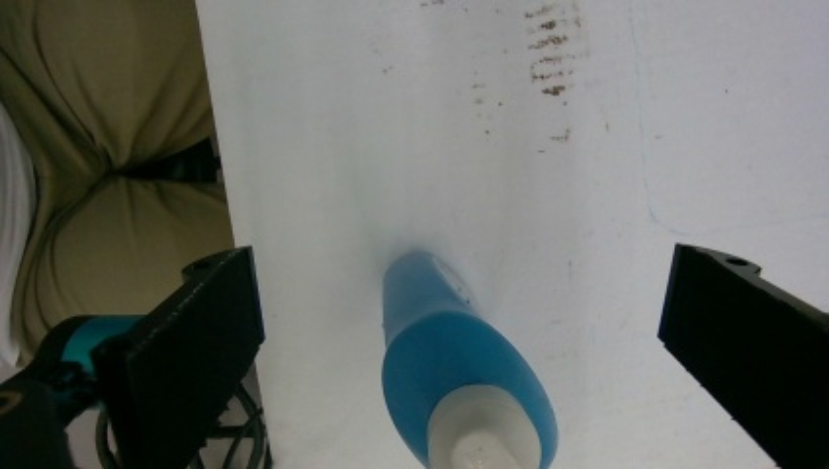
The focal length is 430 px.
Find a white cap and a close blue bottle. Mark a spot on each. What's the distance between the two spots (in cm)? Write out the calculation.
White cap: at (481, 428), depth ~ 11.2 cm
Close blue bottle: at (468, 403), depth ~ 12.2 cm
Offset across the image ~ 0.4 cm
Depth offset = 12.2 - 11.2 = 1.0 cm
Total distance = sqrt(offset across the image**2 + depth offset**2) = sqrt(0.4**2 + 1.0**2) = 1.1 cm
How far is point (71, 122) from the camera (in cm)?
40.1
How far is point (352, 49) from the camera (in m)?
0.293
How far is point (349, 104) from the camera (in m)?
0.296
